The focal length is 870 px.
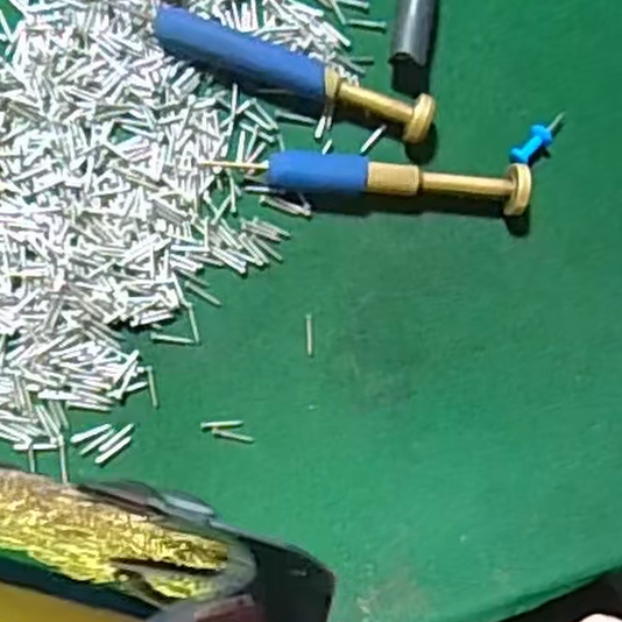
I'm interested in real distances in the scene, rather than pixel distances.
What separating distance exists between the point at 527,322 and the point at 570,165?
0.176 feet

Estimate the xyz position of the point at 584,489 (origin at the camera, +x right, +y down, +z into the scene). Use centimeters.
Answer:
(8.5, 5.6, 26.8)

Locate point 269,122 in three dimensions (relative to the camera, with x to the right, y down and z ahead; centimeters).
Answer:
(-1.3, -5.8, 27.1)

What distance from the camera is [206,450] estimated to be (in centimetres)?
25.5

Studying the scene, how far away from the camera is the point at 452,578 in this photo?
25.7 cm

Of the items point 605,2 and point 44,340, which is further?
point 605,2

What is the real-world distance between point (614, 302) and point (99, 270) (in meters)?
0.161

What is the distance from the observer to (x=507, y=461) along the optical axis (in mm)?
265

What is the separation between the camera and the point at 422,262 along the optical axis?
27.2 centimetres

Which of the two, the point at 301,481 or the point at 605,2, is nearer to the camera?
the point at 301,481

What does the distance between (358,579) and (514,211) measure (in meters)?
0.121

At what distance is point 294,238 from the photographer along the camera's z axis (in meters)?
0.268

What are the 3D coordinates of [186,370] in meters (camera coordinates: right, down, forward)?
(-0.037, 0.018, 0.258)

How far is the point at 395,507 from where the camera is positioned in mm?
260

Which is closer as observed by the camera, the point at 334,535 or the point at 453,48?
the point at 334,535

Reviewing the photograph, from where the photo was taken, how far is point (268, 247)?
0.266 m

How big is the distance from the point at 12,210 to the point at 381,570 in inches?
5.98

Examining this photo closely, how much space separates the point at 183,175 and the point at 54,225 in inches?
1.60

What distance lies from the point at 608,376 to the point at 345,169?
0.347 feet

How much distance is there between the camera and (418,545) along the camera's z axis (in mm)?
258

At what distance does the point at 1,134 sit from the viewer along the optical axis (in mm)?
258
